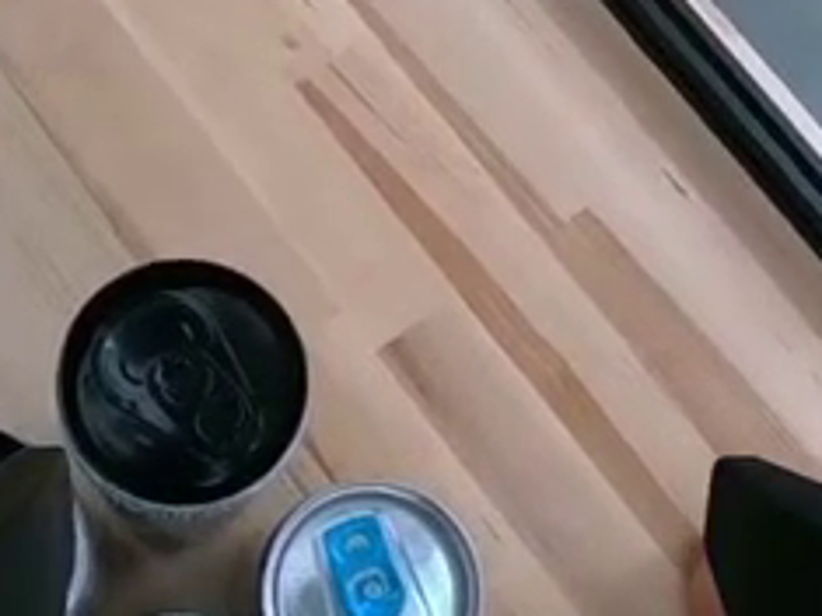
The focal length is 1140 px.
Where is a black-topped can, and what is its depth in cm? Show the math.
Position in the image: (187, 351)
Edges: (88, 303), (266, 481)
Apparent span = √((266 − 88)² + (481 − 303)²) = 252 px
Physical span ≈ 5.6 cm
Distance from the camera = focal length × physical span / apparent span = 1140 × 5.6 / 252 = 25.3 cm
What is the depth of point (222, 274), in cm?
25.7
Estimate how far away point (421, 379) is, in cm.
45.9
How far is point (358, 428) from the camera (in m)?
0.451
